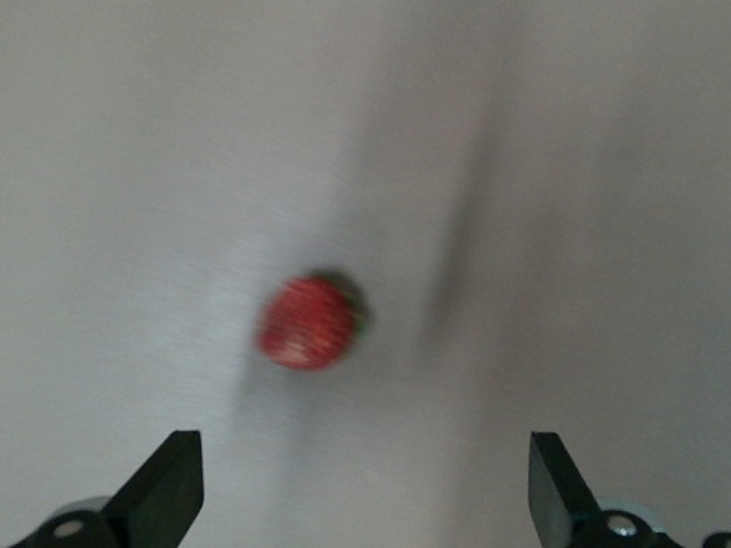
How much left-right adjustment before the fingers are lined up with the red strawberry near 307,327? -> left by 2.2 centimetres
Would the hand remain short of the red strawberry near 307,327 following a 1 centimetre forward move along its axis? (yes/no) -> yes
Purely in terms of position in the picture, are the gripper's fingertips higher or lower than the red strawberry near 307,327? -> lower
